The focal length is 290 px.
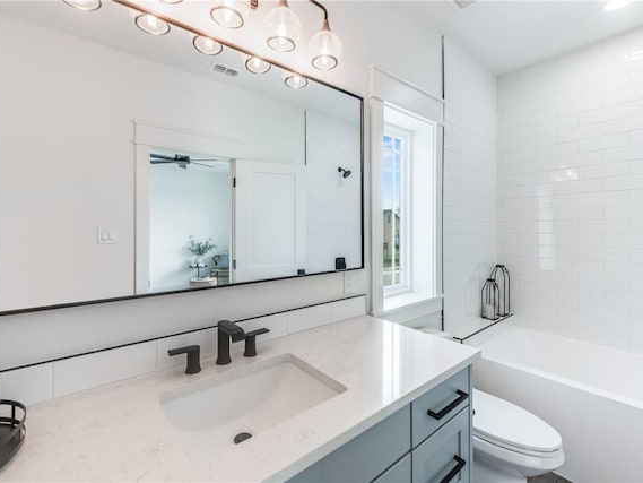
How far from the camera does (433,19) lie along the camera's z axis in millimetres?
1892

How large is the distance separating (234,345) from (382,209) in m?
1.02

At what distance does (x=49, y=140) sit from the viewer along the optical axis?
28.7 inches

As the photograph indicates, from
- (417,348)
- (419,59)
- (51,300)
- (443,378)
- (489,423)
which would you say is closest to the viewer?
(51,300)

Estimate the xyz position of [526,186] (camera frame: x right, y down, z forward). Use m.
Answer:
(1.71, -0.47, 2.57)

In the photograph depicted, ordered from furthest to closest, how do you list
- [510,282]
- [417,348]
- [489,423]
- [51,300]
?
[510,282]
[489,423]
[417,348]
[51,300]

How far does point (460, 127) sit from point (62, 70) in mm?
2327

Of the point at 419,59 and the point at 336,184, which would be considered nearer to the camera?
the point at 336,184

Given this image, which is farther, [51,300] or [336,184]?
[336,184]

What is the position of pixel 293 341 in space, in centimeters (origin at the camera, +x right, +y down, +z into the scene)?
(-11, 39, 116)

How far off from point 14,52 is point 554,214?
316 centimetres

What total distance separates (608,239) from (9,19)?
325cm

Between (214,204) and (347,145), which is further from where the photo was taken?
(347,145)

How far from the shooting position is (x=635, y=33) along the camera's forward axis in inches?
82.3

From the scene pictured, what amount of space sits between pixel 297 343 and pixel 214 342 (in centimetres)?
31

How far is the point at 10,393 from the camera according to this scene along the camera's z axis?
0.68 metres

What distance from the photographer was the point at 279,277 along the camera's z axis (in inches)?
48.1

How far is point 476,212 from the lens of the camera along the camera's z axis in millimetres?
2448

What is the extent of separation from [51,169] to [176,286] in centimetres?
46

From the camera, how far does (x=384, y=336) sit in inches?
47.8

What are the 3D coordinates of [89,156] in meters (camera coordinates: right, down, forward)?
(-0.64, -0.23, 0.78)

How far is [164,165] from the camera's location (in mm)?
922

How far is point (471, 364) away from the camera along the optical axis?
1.08 meters
